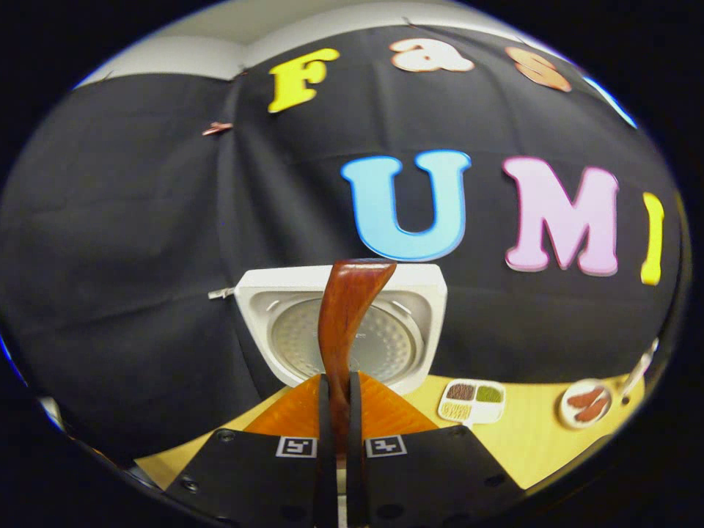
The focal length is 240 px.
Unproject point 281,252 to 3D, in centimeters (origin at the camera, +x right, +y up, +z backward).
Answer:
(-21.8, 4.1, -71.9)

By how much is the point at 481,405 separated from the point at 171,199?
4.109 feet

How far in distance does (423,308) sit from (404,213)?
0.43 m

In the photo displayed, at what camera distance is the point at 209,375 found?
85.0 cm

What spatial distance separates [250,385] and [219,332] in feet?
1.04

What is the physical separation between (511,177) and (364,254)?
1.544ft

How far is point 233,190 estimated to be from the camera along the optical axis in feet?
2.31

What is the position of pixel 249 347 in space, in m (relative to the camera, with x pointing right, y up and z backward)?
(-0.407, -0.383, -0.835)

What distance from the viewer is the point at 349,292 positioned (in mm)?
106

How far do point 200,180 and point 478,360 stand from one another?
3.919 feet

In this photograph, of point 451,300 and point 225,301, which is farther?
point 225,301

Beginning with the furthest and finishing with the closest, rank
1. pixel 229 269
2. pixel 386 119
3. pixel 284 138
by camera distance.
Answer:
pixel 229 269
pixel 284 138
pixel 386 119

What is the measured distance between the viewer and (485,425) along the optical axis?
0.33 m

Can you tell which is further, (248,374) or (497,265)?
(248,374)

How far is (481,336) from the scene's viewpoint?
0.57 m

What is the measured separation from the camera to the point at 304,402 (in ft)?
0.33

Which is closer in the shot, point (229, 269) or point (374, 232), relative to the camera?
point (374, 232)

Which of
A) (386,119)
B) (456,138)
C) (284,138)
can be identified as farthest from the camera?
(284,138)

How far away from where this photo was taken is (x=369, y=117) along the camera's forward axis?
564mm

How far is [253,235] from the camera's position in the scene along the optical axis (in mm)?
734

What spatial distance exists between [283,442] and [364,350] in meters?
0.21

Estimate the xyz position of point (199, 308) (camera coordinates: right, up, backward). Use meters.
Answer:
(-0.635, -0.208, -0.826)

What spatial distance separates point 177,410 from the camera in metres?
0.62
